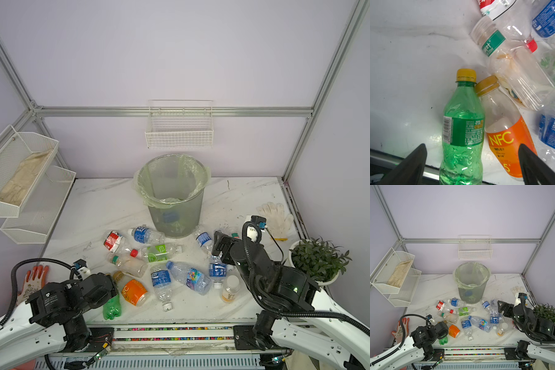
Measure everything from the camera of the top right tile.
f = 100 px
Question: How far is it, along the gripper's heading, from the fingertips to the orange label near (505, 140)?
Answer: For the fingertips to be even with the orange label near (505, 140), the arm must advance 4.6 cm.

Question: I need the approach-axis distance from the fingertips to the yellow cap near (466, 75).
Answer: The approach-axis offset between the TCP and the yellow cap near (466, 75) is 8.0 cm.

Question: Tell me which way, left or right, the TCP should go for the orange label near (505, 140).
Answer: With respect to the fingers, the orange label near (505, 140) is located on the right.

